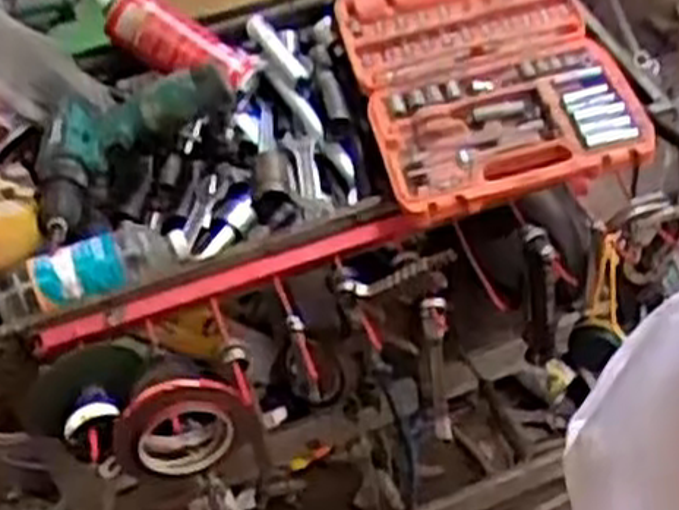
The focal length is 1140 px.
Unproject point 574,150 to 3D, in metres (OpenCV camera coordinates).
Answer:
(0.214, -0.096, 1.024)

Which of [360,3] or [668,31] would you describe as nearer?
[360,3]

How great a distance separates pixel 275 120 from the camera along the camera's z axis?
118.4 centimetres

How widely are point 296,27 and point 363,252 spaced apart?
0.269 m

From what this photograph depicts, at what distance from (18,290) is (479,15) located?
524 millimetres

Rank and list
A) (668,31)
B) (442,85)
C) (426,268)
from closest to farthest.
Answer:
(426,268)
(442,85)
(668,31)

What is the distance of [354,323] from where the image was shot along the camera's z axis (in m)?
1.045

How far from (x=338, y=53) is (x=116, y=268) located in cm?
33.3

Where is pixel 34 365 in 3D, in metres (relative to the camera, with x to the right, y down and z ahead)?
(-0.255, 0.093, 0.994)

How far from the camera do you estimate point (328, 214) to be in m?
1.066

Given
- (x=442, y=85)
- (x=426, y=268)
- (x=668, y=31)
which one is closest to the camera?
(x=426, y=268)

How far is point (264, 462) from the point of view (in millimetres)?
1139

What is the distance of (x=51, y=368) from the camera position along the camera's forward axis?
98.2 centimetres

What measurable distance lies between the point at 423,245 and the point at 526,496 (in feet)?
1.900

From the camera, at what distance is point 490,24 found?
114.8 cm

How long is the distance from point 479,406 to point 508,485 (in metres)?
0.116

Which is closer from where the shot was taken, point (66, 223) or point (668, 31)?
point (66, 223)

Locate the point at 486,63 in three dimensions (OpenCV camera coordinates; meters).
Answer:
(0.146, -0.190, 1.125)

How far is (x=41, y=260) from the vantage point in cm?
102.9

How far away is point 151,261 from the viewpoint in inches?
40.98

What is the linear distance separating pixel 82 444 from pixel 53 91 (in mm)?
359

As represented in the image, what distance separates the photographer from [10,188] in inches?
42.82
